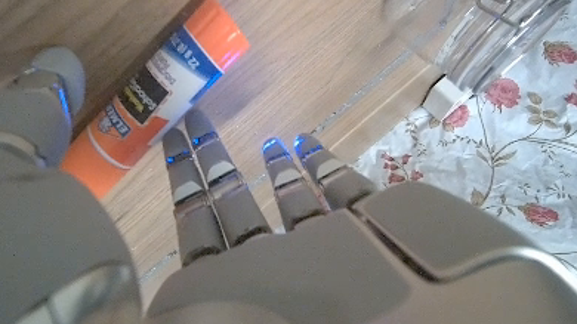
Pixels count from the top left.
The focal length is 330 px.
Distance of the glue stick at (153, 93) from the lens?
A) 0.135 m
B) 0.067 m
A
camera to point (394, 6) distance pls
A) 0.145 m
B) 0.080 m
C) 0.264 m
C
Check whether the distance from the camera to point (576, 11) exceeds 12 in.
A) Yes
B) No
A
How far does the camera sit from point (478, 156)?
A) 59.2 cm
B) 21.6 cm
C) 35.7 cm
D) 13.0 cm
A
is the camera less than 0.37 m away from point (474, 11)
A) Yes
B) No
A
